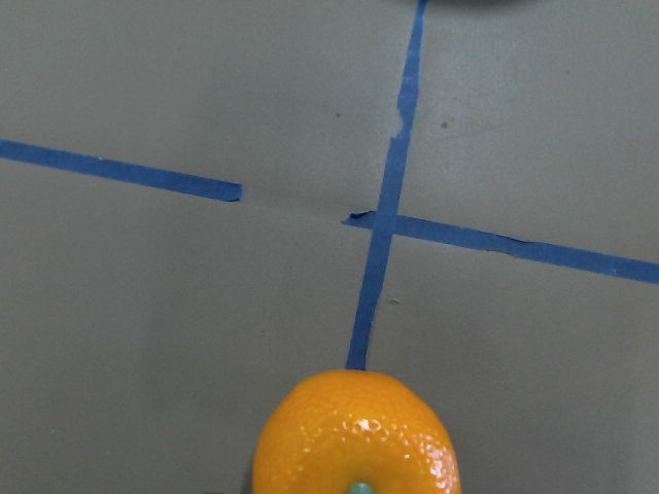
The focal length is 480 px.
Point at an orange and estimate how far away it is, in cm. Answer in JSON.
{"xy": [348, 427], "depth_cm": 16.7}
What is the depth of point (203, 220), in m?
0.23
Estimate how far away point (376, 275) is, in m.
0.23
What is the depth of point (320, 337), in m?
0.22
